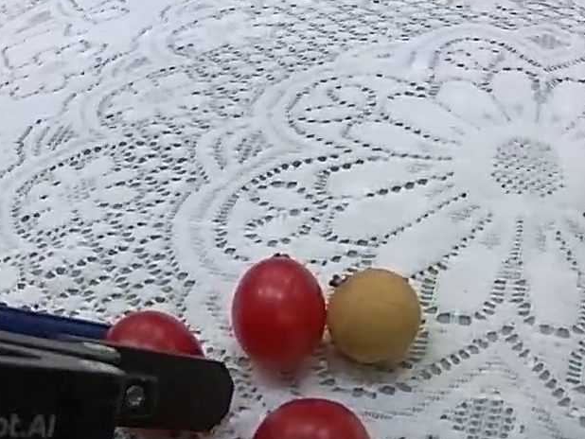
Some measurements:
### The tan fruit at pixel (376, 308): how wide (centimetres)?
Just about 2.5 centimetres.

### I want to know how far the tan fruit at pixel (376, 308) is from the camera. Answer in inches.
Depth: 7.4 inches.

